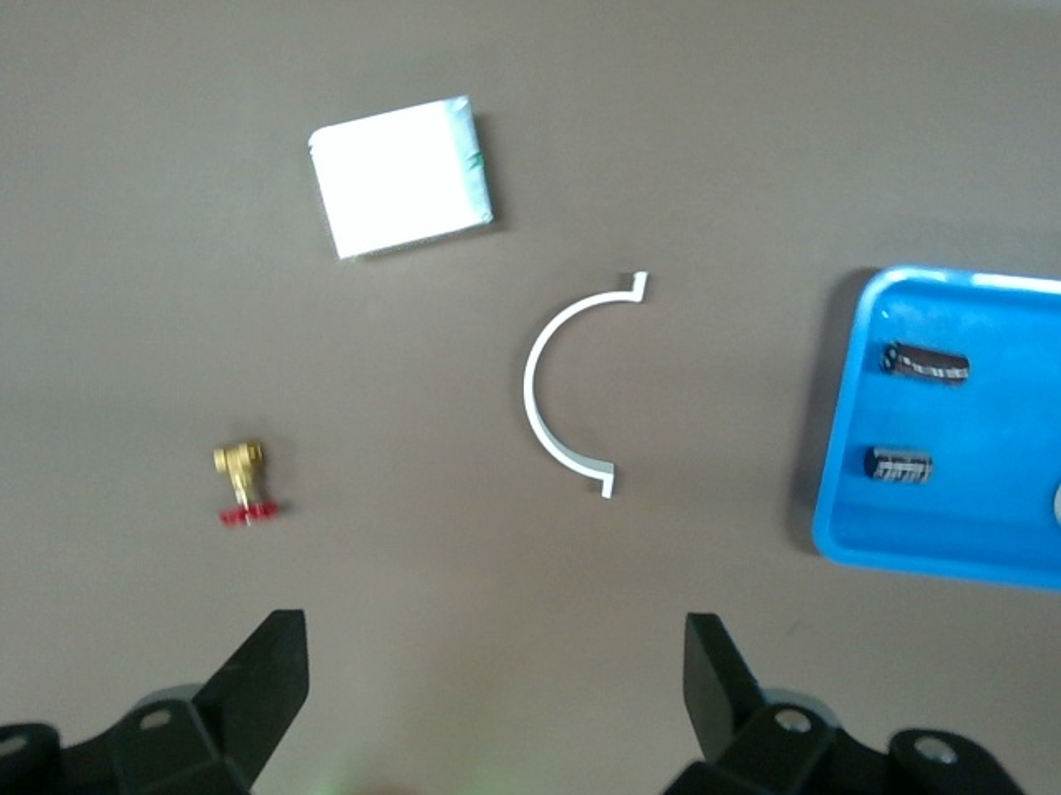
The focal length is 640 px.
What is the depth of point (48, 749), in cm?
9.8
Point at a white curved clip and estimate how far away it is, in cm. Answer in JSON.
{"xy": [602, 471], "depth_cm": 57.3}
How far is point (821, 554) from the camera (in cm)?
60.1
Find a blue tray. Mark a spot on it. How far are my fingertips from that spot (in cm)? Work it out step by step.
Where the fingertips would meet: pixel (495, 647), depth ≈ 16.4 cm
Blue tray: pixel (978, 520), depth ≈ 58.6 cm
Ahead = object depth - fingertip depth = 58.6 - 16.4 = 42.2 cm
Right of the fingertips ≈ 41.8 cm
Down from the fingertips ≈ 4.5 cm
Total distance = √(ahead² + right² + down²) = √(42.2² + 41.8² + 4.5²) = 59.6 cm
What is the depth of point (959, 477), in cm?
58.0
